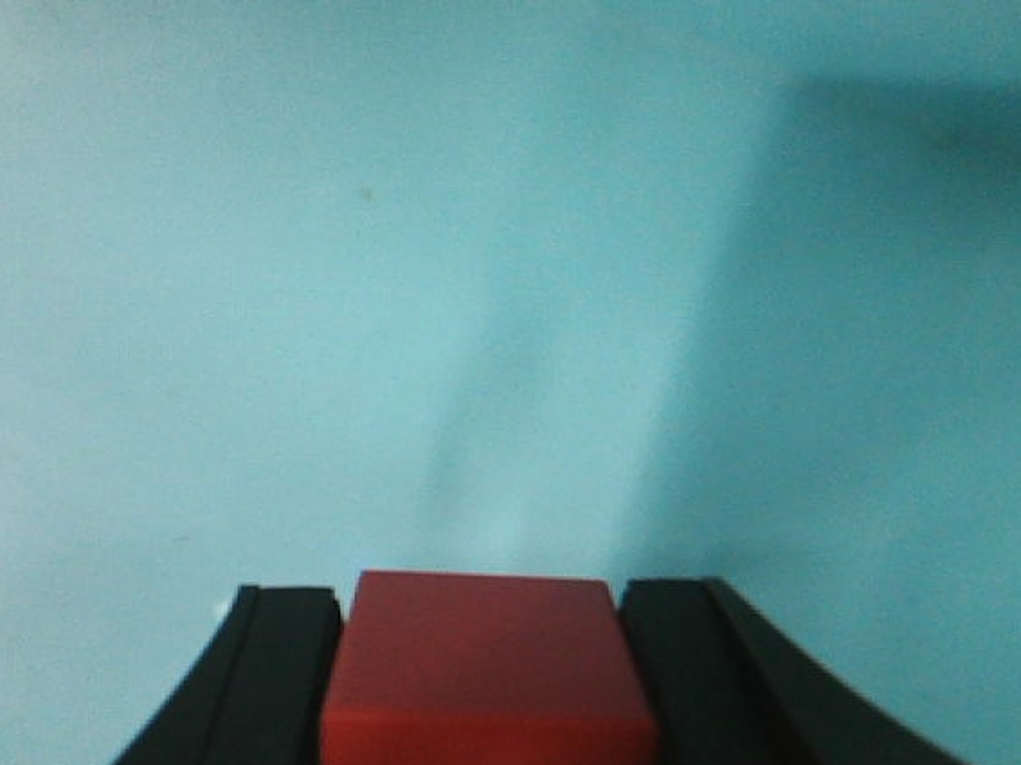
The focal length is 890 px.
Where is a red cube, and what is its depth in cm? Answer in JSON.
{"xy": [490, 729], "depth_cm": 8.7}
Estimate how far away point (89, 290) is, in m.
0.15
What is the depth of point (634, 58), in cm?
14.2
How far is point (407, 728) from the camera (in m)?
0.09
